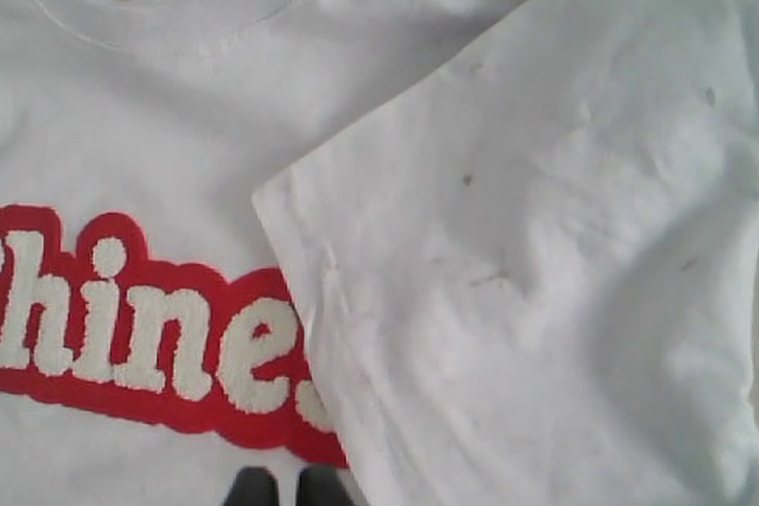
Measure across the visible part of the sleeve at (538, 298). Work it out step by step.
Physical size ≈ 14.4 cm
Edges: (294, 298), (752, 298)
Size in pixels = 752 − 294 = 458 px
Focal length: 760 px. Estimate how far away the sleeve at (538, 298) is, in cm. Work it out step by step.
Depth = focal length × physical size / size in pixels = 760 × 14.4 / 458 = 23.9 cm
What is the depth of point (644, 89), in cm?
21.8
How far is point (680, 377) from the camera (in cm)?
22.0
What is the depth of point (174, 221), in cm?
32.7
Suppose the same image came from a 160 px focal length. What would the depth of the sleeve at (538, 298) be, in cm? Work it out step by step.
Depth = focal length × physical size / size in pixels = 160 × 14.4 / 458 = 5.0 cm
